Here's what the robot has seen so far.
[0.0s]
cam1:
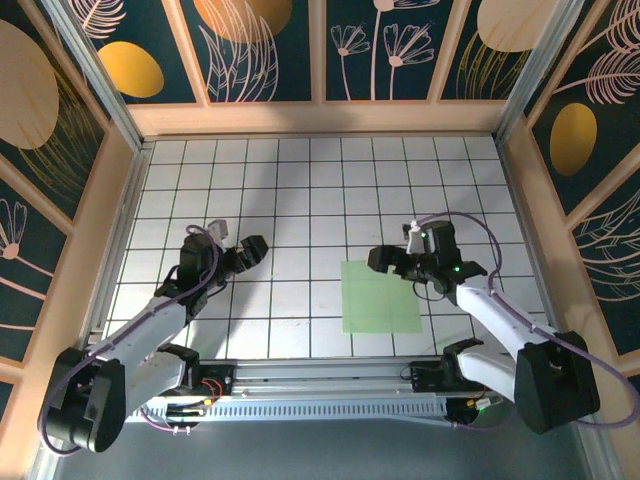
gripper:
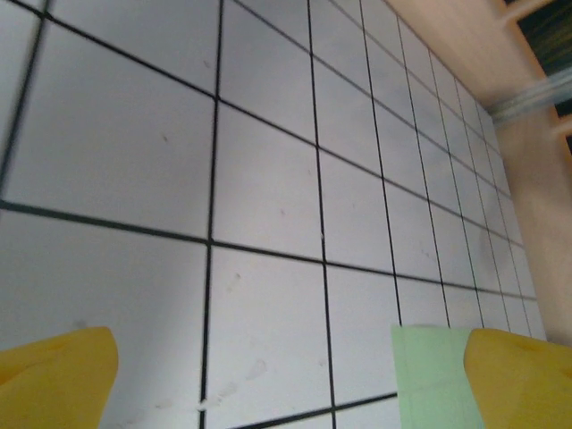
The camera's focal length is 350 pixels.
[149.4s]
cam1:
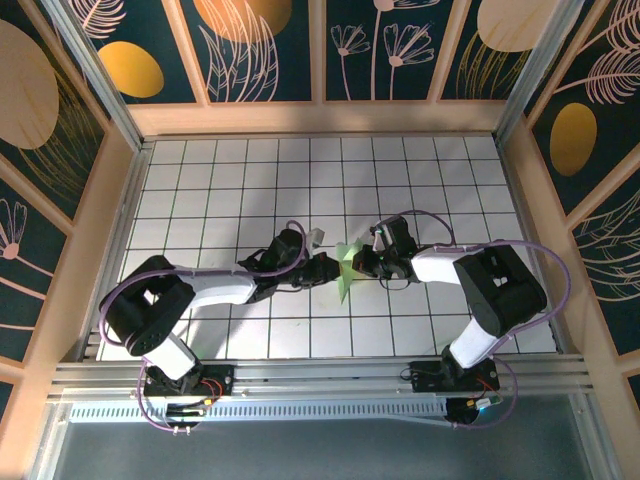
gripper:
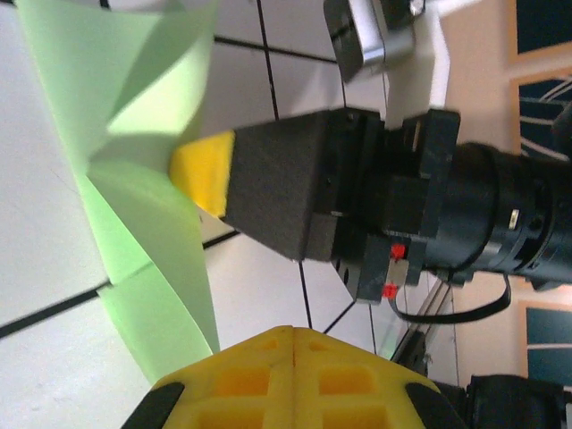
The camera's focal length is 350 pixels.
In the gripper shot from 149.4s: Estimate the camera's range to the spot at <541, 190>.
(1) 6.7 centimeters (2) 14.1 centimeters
(2) 14.1 centimeters
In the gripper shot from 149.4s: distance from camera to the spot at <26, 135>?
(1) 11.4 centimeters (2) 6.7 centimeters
(1) 11.4 centimeters
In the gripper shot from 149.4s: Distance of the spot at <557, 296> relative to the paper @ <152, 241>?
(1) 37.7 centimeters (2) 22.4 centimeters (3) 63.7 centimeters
(3) 63.7 centimeters
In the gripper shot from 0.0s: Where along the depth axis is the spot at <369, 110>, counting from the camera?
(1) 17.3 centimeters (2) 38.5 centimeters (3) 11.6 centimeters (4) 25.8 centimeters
(2) 38.5 centimeters
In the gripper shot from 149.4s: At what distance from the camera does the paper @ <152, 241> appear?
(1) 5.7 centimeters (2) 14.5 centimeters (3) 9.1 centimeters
(2) 14.5 centimeters
